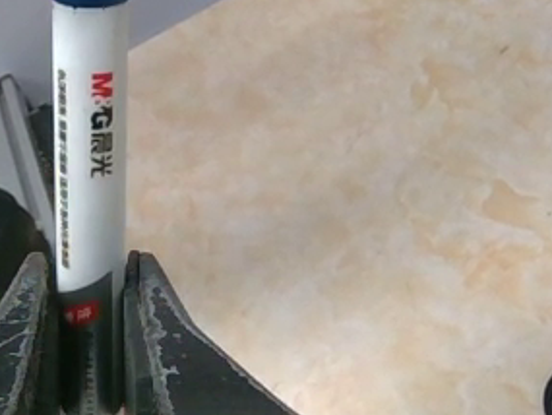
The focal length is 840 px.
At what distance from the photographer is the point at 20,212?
0.490m

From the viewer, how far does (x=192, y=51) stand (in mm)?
715

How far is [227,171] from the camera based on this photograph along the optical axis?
0.623m

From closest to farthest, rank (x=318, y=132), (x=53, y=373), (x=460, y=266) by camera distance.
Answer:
(x=53, y=373), (x=460, y=266), (x=318, y=132)

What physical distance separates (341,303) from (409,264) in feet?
0.156

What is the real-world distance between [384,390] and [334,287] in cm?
7.5

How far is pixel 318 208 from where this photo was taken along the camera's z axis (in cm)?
58.2

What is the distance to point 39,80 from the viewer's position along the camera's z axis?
783 millimetres

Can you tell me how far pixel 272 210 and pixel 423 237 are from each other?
0.104m

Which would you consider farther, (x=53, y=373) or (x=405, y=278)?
(x=405, y=278)

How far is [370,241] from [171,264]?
0.449 ft

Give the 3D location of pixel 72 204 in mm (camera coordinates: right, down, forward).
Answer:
(-29, 0, 117)

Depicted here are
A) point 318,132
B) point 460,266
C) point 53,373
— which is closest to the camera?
point 53,373

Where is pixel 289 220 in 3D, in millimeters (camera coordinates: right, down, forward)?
(7, 8, 582)

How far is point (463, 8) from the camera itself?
656 millimetres

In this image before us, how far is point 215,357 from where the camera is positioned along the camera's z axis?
0.099 metres

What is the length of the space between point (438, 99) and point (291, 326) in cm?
19.6

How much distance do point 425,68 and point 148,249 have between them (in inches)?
9.41

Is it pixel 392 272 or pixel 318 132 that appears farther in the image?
pixel 318 132

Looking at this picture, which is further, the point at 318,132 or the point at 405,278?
the point at 318,132

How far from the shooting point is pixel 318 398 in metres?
0.500

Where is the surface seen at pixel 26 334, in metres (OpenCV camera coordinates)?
(-0.031, 0.016, 0.101)

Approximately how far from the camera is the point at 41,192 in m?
0.658
